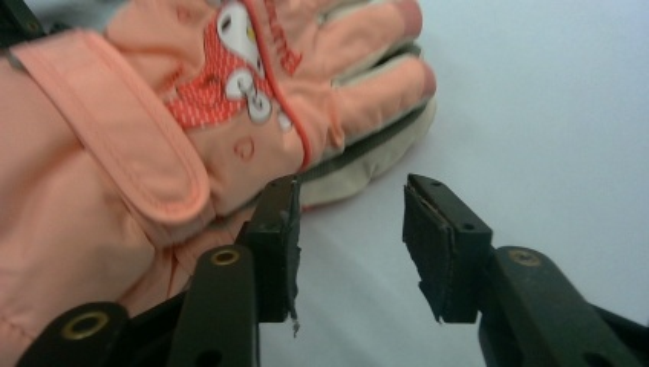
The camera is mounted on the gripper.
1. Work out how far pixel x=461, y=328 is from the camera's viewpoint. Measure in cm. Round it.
Roughly 15 cm
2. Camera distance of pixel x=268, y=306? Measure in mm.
Roughly 74 mm
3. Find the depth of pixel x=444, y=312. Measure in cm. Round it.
Roughly 8 cm
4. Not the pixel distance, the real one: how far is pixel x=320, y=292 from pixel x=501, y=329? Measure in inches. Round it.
Roughly 4 in
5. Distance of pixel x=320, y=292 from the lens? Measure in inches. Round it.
Roughly 6 in
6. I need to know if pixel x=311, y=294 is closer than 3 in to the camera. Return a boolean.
False
